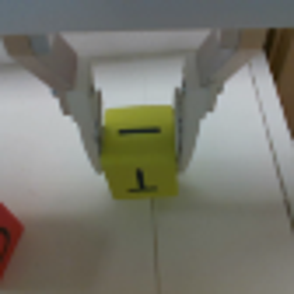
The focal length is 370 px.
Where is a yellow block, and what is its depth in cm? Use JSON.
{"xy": [138, 159], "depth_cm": 17.3}
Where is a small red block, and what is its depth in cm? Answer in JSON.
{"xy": [12, 229], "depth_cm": 19.1}
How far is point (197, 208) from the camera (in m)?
0.206
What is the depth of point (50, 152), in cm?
23.1
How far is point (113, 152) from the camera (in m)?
0.175
